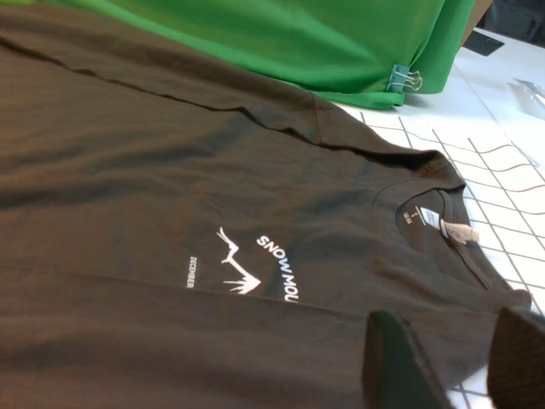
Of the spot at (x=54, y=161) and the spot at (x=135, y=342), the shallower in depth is the spot at (x=135, y=342).
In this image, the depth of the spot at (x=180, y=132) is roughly 0.468 metres.
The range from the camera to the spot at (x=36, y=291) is 0.285 metres.
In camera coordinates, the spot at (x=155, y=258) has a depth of 0.331 metres.
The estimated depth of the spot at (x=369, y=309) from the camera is 0.349 metres.
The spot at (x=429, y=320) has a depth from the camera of 0.357 metres.
